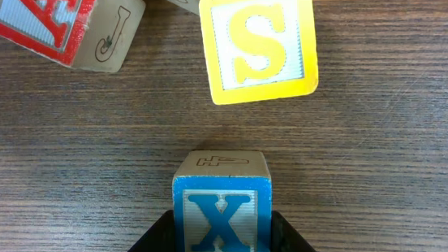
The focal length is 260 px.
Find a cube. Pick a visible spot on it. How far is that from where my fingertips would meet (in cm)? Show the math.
Where the fingertips would meet: at (222, 223), depth ≈ 9.5 cm
Cube: at (222, 191), depth ≈ 8.0 cm
Forward = object depth - fingertip depth = 8.0 - 9.5 = -1.5 cm
Right of the fingertips ≈ 0.0 cm
Down from the fingertips ≈ -1.5 cm
Distance = √(forward² + right² + down²) = √((-1.5)² + 0.0² + (-1.5)²) = 2.1 cm
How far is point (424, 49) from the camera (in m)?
0.095
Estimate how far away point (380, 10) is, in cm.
9.4
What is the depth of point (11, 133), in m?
0.113
